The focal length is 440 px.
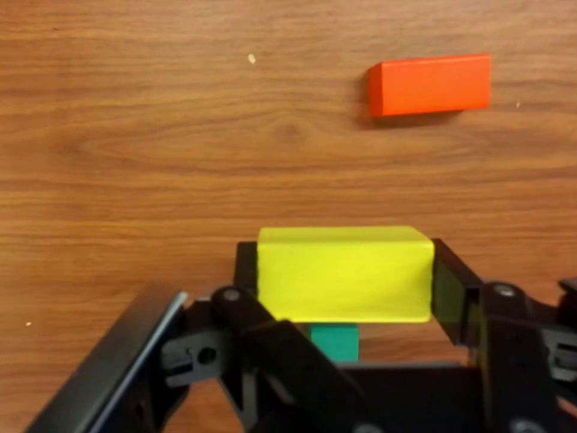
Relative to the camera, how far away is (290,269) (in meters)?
0.16

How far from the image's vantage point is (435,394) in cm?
8.9

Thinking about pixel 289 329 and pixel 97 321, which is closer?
pixel 289 329

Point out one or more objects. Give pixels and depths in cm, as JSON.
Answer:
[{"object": "green cube", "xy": [339, 344], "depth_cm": 26.4}]

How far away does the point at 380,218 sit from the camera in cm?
28.4

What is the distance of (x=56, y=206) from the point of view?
0.894 ft

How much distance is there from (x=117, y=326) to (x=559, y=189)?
0.28 metres

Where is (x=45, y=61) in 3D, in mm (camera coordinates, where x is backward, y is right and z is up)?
(-257, -144, 93)

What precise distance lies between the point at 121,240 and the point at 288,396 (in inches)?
8.89

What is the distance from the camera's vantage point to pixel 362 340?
300mm

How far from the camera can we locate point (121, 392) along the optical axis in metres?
0.08

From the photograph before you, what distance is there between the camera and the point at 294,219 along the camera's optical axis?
0.28 meters

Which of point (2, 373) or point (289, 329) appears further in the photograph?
point (2, 373)

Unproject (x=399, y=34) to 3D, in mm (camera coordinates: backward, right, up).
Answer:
(-264, 65, 107)

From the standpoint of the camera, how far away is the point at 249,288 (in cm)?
12.6

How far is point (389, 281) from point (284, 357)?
79mm

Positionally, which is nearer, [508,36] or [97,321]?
[508,36]

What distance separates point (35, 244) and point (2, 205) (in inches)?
1.23
